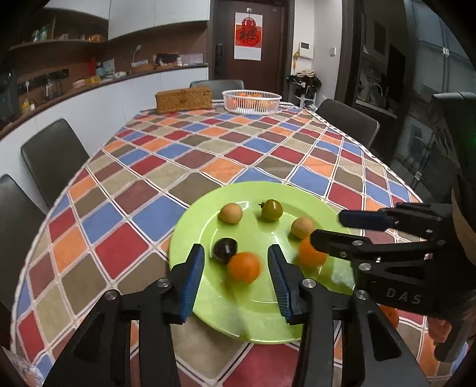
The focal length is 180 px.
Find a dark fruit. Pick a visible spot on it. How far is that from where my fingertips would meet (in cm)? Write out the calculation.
Where the fingertips would meet: pixel (235, 250), depth ~ 13.1 cm
Dark fruit: pixel (225, 247), depth ~ 18.2 cm
Ahead = object depth - fingertip depth = 18.2 - 13.1 = 5.1 cm
Right of the fingertips ~ -1.0 cm
Down from the fingertips ~ 1.1 cm
Total distance = sqrt(ahead**2 + right**2 + down**2) = sqrt(5.1**2 + (-1.0)**2 + 1.1**2) = 5.3 cm
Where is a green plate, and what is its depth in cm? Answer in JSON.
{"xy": [245, 312], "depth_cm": 14.4}
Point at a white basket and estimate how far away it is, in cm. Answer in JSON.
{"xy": [263, 105], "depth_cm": 67.2}
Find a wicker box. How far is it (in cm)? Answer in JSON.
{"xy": [194, 98], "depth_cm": 69.7}
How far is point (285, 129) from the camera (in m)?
0.541
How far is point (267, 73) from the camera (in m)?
1.857
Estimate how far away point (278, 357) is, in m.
0.117
